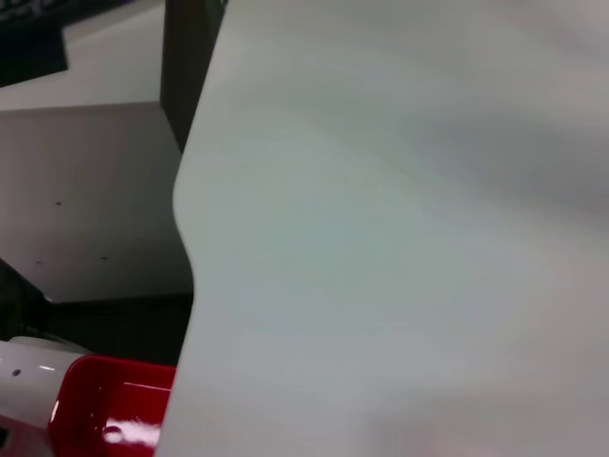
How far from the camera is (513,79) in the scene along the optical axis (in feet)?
0.97

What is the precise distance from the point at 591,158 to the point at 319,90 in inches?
5.34

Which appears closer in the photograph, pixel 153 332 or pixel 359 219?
pixel 359 219

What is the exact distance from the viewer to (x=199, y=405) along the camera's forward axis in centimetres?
23.4

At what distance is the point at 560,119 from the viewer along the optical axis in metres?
0.28

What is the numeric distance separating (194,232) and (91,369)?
497mm

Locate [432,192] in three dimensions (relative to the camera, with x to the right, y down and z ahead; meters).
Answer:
(0.057, -0.018, 0.270)

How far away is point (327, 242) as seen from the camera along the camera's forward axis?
0.859ft

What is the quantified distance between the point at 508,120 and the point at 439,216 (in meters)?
0.07

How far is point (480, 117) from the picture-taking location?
0.29 meters

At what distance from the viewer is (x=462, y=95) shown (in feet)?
0.96

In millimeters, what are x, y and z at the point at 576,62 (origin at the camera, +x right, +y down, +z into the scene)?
(136, -86, 298)

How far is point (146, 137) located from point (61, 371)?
0.34 meters

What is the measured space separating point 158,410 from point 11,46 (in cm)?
44.8

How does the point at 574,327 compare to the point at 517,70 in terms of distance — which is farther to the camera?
the point at 517,70

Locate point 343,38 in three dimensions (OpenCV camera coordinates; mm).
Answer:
(18, -104, 314)

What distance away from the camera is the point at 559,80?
29.4 cm

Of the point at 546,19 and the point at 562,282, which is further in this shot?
the point at 546,19

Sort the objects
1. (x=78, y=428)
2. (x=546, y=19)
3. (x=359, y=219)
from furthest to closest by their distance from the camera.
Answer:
(x=78, y=428)
(x=546, y=19)
(x=359, y=219)

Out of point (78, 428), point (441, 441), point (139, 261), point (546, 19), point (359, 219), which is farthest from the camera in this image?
point (139, 261)

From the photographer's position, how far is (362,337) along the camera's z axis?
0.793ft

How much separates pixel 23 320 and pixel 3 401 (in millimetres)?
276

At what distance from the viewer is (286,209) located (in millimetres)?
271
